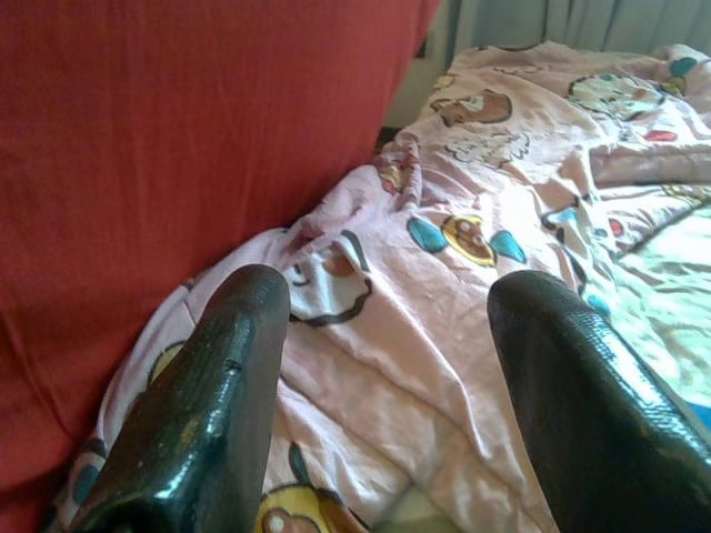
The distance from the camera to pixel [63, 304] is 28.7 cm.
Straight-line distance, pixel [141, 308] to pixel [601, 340]: 39.4 cm.
Pixel [37, 411] lies at roughly 31.0 cm from the camera.
Looking through the camera, pixel [48, 99] is about 20.9 cm away.
The distance between the lens and pixel [601, 340] is 6.7 cm.
The distance between the lens and pixel [141, 308] is 38.9 cm.
